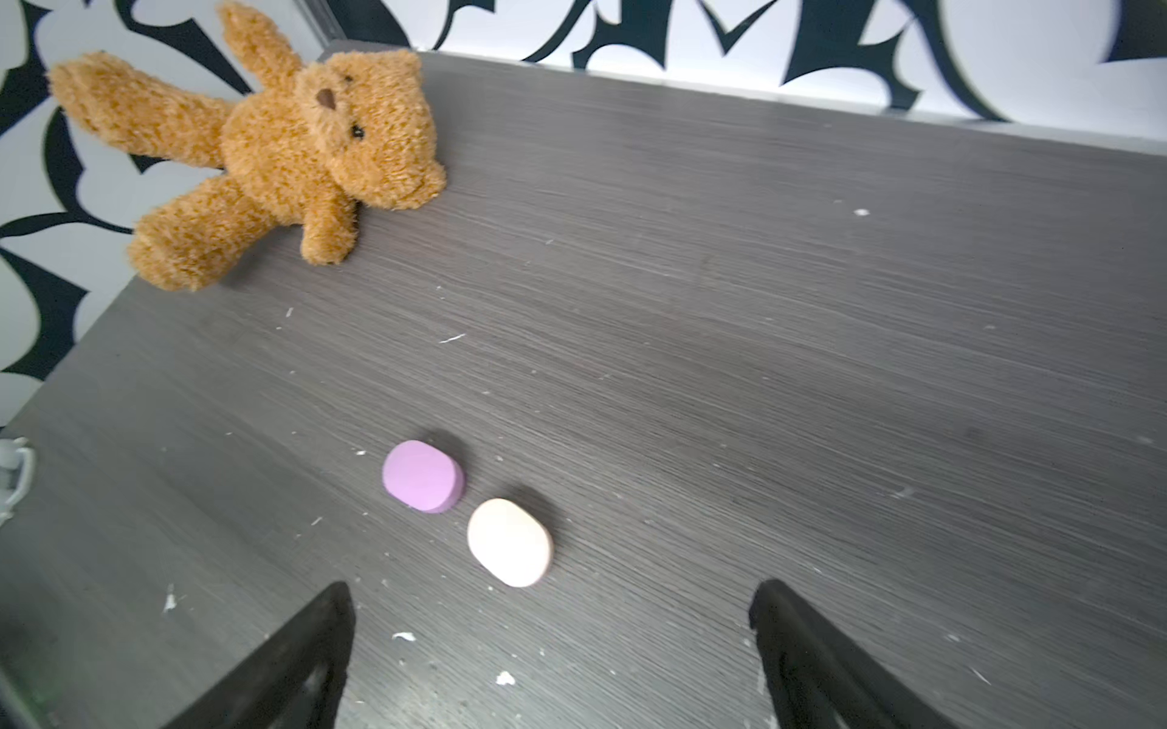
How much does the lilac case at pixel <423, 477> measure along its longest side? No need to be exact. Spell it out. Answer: Six centimetres.
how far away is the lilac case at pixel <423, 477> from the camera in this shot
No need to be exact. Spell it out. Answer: Twenty-nine centimetres.
